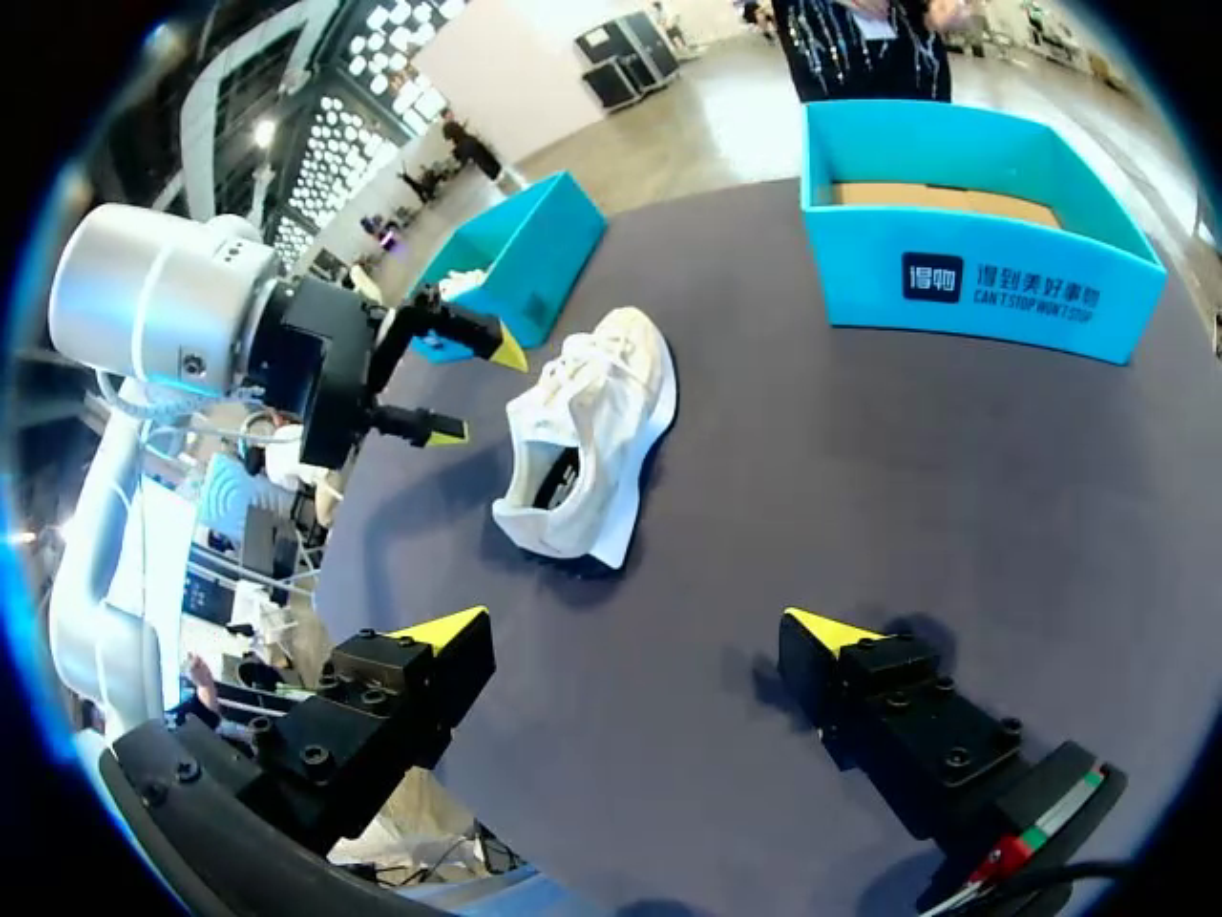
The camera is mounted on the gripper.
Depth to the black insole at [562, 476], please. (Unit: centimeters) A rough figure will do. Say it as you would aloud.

thirty-eight centimetres

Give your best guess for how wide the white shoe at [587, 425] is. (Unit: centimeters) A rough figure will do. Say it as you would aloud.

fourteen centimetres

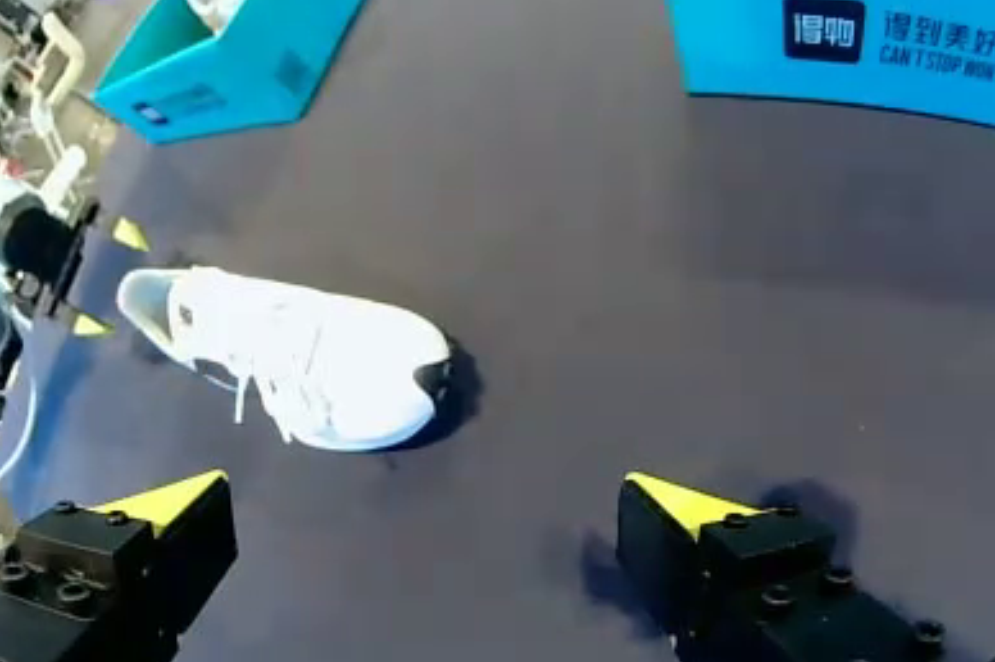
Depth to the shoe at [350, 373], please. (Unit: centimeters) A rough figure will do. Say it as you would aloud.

thirty-two centimetres

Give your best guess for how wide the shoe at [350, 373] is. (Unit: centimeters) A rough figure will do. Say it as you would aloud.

nine centimetres

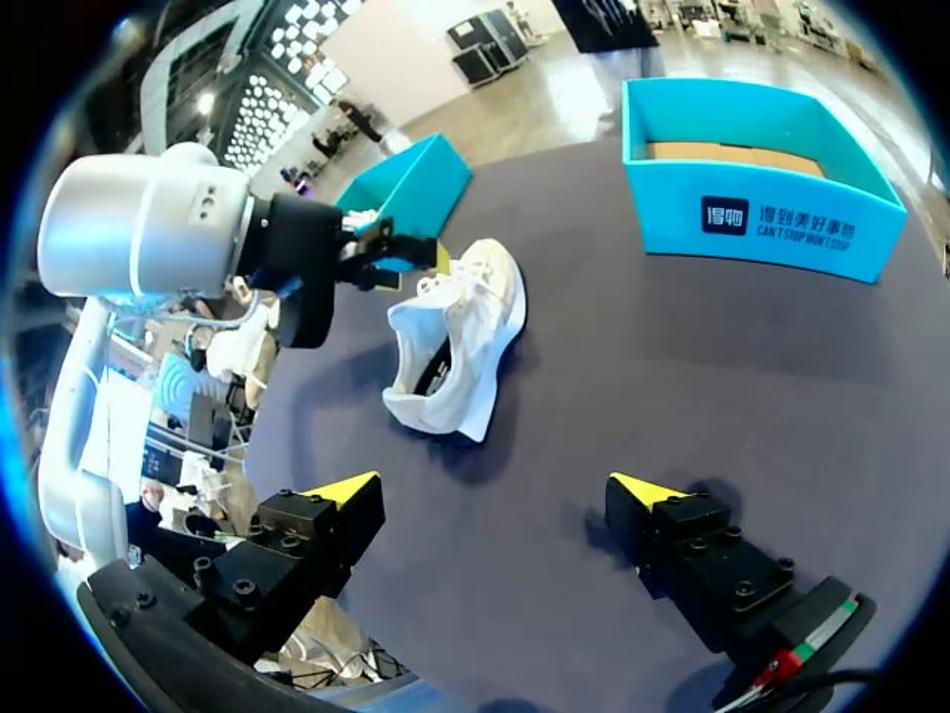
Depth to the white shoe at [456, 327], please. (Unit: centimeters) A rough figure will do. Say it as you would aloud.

thirty-three centimetres

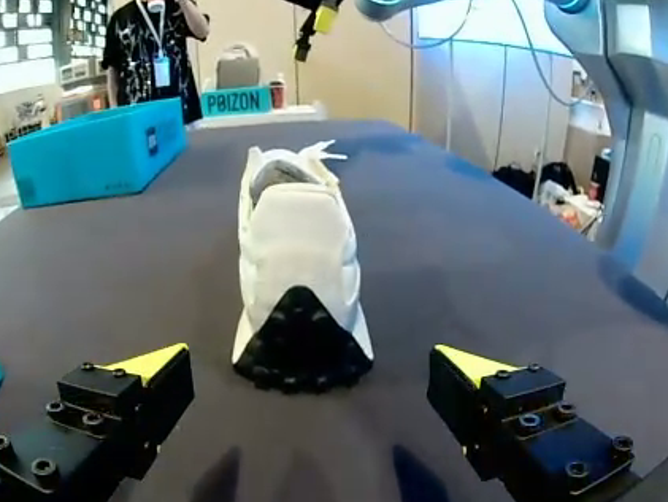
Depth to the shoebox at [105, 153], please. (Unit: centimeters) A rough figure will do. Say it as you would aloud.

forty-nine centimetres

